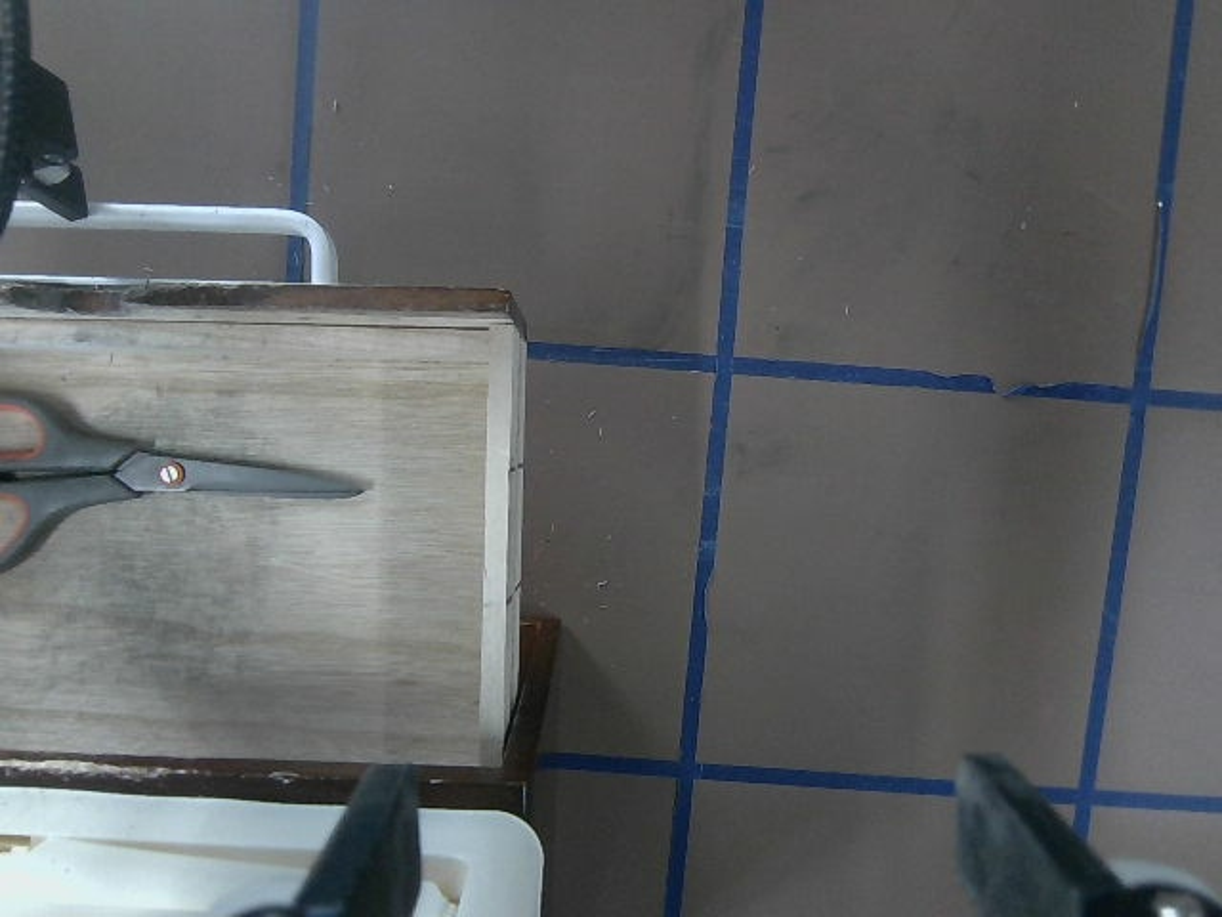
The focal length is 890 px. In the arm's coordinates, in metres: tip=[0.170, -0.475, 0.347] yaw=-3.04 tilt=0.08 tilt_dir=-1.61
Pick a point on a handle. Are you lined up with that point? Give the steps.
Handle: pixel (41, 505)
Going straight down, the gripper lands at: (635, 545)
Gap right in the picture ≈ -0.217 m
Gap up in the picture ≈ 0.042 m
Picture right, in the arm's axes = (cos(yaw), sin(yaw)) = (cos(-3.04), sin(-3.04)) = (-0.995, -0.101)
Picture up, in the arm's axes = (-sin(yaw), cos(yaw)) = (0.101, -0.995)
Move = gap right × picture right + gap up × picture up = -0.217 × (-0.995, -0.101) + 0.042 × (0.101, -0.995) = (0.220, -0.020) m
Goal = tip + move = (0.170, -0.475) + (0.220, -0.020) = (0.390, -0.495) m
Distance to move = √(0.220² + (-0.020)²) = 0.221 m
Lined up (within 0.02 m)? 0.221 ≥ 0.02, so no
